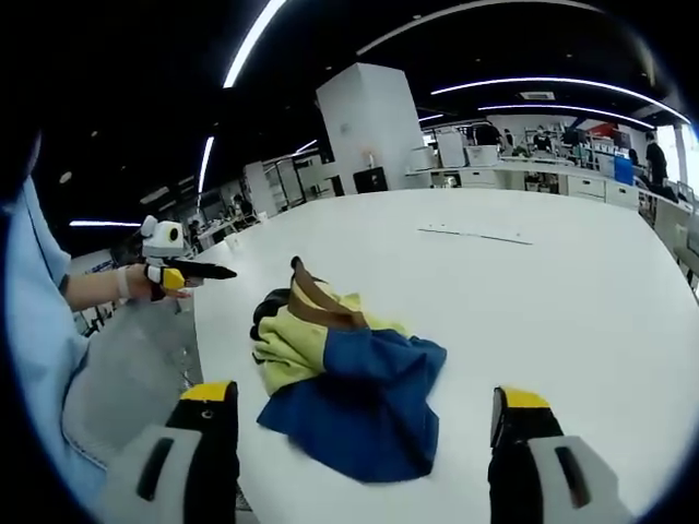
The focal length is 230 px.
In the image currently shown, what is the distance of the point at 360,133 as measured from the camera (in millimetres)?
2651

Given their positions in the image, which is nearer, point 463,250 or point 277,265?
point 463,250

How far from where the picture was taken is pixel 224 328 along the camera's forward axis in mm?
385

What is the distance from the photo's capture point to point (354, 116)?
255.0 centimetres

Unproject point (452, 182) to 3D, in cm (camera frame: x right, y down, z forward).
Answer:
(137.0, -148.6, 308.2)

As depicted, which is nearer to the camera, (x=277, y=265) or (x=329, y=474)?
(x=329, y=474)

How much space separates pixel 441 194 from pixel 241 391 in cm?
99.0

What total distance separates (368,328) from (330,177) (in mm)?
3898

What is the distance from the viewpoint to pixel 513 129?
14.240 ft

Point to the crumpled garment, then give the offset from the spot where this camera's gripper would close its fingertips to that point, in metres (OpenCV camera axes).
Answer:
(339, 377), offset (-0.032, 0.030, 0.064)

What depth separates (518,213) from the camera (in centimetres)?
53.2

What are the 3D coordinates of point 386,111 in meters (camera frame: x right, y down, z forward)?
(0.318, -2.255, 2.462)

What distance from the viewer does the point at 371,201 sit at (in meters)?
1.129

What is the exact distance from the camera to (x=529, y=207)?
55.8cm

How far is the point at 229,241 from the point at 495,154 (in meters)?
2.578

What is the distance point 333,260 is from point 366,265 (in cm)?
10.3

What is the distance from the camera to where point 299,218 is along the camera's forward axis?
122.7 centimetres

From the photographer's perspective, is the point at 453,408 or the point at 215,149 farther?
the point at 215,149
